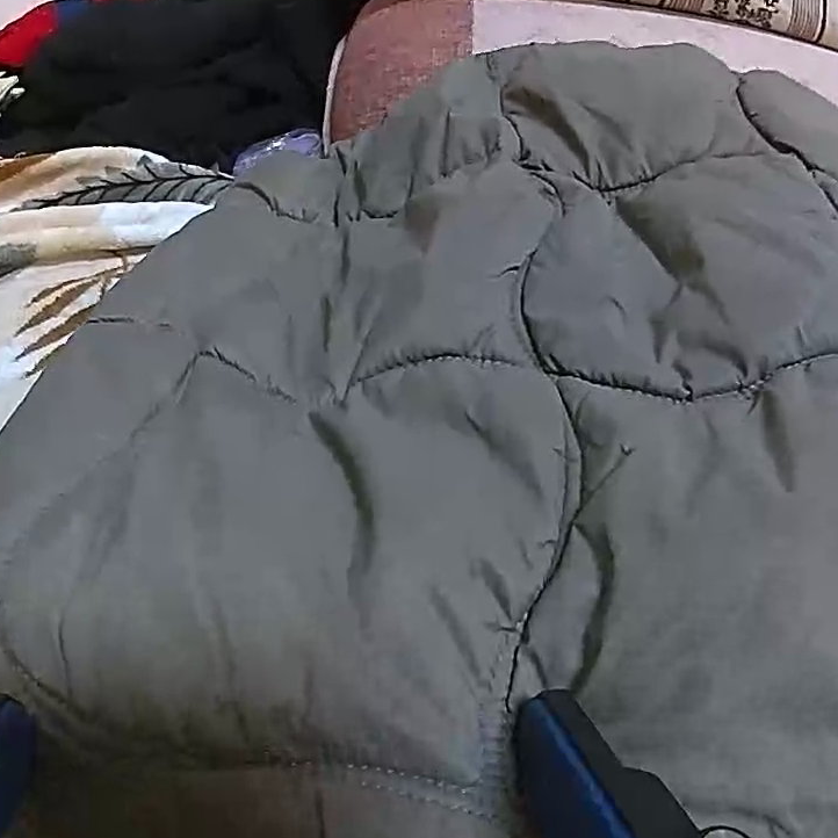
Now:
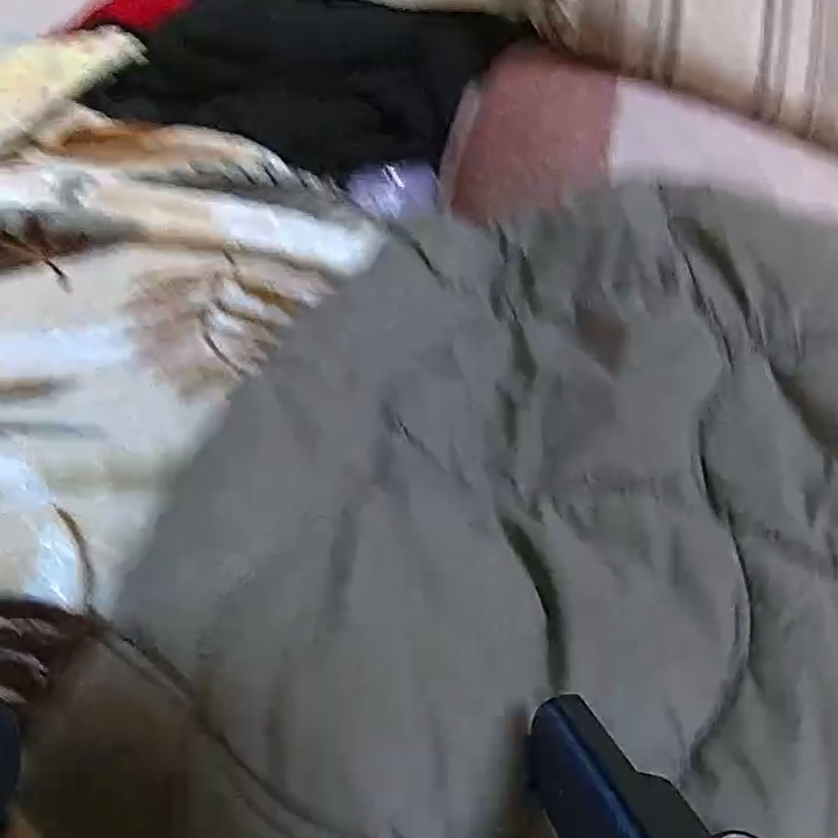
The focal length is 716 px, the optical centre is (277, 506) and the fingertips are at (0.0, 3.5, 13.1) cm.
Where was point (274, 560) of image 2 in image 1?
[61, 500]
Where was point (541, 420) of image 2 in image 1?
[354, 314]
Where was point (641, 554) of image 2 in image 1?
[452, 420]
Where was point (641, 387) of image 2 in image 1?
[453, 256]
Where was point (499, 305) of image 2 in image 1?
[339, 223]
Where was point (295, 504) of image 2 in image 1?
[96, 441]
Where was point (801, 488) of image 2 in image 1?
[646, 317]
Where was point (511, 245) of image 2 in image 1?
[349, 163]
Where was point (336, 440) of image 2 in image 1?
[144, 377]
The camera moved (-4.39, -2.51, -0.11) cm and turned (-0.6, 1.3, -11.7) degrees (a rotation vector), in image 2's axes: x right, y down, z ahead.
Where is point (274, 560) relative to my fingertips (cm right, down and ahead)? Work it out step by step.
Same point in image 1: (61, 500)
Lens distortion: small
Corrected for the turn = (61, 500) rotated by (0.6, -1.3, 11.7) degrees = (50, 447)
Shift in x = 50 - 274 = -224 px
Pixels from centre = 50 - 277 = -227 px
Depth = (focal length * move right - pixels from centre * move ahead) / shift = (716 * (-4.39) - (-227) * (-0.11)) / (-224) = (-3143.24 - 24.97) / (-224) = -3168.21 / (-224) = 14.1 cm
Right of the camera = (x - centre x) * depth / focal length = (274 - 277) * 14.1 / 716 = -0.1 cm
Down from the camera = (y - centre y) * depth / focal length = (560 - 506) * 14.1 / 716 = 1.1 cm
Offset = (right, down, depth) - fingertips = (-0.1, 1.1, 14.1) - (0.0, 3.5, 13.1) = (-0.1, -2.4, 1.0) cm
Between the fingers? no
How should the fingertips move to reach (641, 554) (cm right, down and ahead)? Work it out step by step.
Same point in image 1: (452, 420)
Lens distortion: too large to triangulate
Depth by eye ≈ 13.8 cm
Right of the camera ≈ 7.7 cm
Down from the camera ≈ 1.0 cm
Offset = (right, down, depth) - fingertips = (7.7, 1.0, 13.8) - (0.0, 3.5, 13.1) = (7.7, -2.5, 0.7) cm
Between the fingers? no
